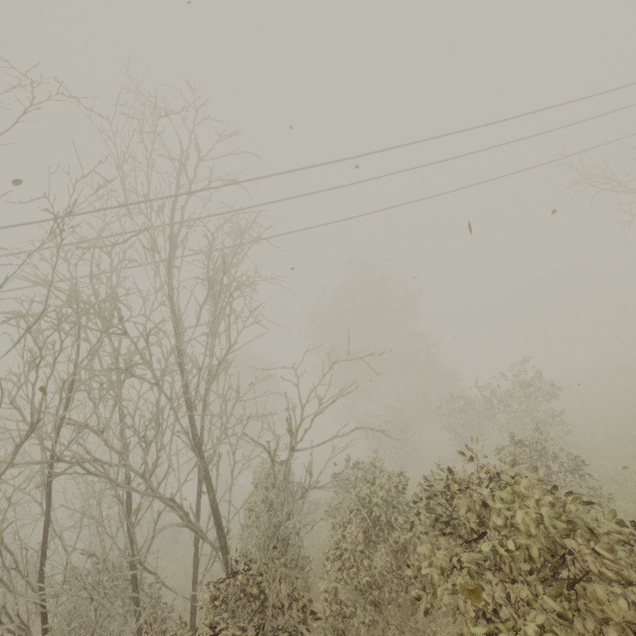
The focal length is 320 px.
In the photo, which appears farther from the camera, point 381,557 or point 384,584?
point 384,584

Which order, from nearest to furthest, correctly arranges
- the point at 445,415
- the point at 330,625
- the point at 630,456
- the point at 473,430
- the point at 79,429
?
the point at 79,429
the point at 330,625
the point at 630,456
the point at 473,430
the point at 445,415

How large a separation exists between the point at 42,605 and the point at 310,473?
191 inches

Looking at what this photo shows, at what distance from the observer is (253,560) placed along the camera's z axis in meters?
5.75

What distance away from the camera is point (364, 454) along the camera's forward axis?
31.2 m

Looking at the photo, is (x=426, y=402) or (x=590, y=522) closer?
(x=590, y=522)

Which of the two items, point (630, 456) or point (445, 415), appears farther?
point (445, 415)

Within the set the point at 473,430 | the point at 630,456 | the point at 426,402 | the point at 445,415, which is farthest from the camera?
the point at 426,402

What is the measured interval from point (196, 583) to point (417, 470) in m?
14.8

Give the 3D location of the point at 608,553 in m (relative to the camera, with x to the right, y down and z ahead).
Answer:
(3.37, 2.72, 3.69)

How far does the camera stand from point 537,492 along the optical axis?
3.88m

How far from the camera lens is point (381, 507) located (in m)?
7.73

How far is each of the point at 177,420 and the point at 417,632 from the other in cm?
601

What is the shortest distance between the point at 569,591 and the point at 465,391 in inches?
1161

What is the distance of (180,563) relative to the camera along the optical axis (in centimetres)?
1512

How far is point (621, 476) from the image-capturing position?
10.1m

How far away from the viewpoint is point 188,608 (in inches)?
414

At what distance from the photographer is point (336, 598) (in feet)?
22.4

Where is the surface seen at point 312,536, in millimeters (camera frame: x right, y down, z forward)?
(-225, 8976, 13086)

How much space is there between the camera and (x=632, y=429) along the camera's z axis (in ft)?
44.0
